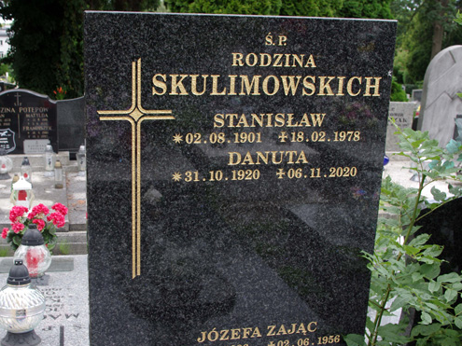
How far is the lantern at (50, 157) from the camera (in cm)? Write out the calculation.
Opposite edges: (48, 142), (48, 176)
Real size ≈ 32.8 cm
Size in pixels = 176 − 142 = 34 px
Focal length ≈ 600 px
Distance = focal length × real size ÷ size in pixels = 600 × 32.8 ÷ 34 = 578.8 cm
